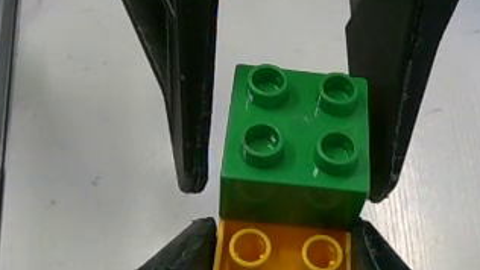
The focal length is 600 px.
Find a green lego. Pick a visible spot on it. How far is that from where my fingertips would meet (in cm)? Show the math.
Where the fingertips would meet: at (282, 232), depth: about 14.9 cm
Green lego: at (296, 143), depth: about 12.9 cm
Ahead = object depth - fingertip depth = 12.9 - 14.9 = -2.0 cm
Right of the fingertips: about 0.4 cm
Down from the fingertips: about -2.2 cm
Distance = sqrt(ahead^2 + right^2 + down^2) = sqrt((-2.0)^2 + 0.4^2 + (-2.2)^2) = 3.0 cm
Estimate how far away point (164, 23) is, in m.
0.16
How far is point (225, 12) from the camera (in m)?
0.57
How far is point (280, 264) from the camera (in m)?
0.13
